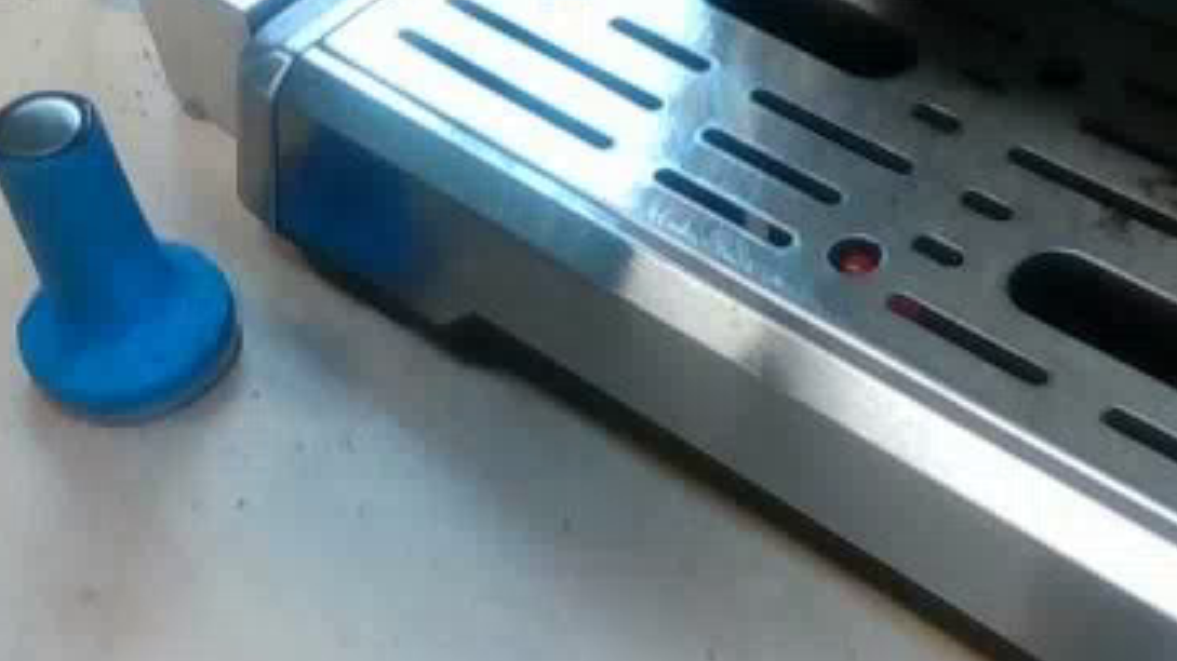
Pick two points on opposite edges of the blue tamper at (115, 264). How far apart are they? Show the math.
Physical size ≈ 7.3 cm
Endpoints: (87, 99), (142, 415)
Apparent size = √((142 - 87)² + (415 - 99)²) = 321 px
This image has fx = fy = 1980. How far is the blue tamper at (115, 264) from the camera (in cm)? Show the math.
Distance = focal length · physical size / apparent size = 1980 · 7.3 / 321 = 45.0 cm
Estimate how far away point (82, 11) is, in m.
0.560
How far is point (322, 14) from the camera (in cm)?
46.2
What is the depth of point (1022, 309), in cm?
38.3
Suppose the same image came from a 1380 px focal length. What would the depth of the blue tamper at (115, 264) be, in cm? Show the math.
Distance = focal length · physical size / apparent size = 1380 · 7.3 / 321 = 31.4 cm
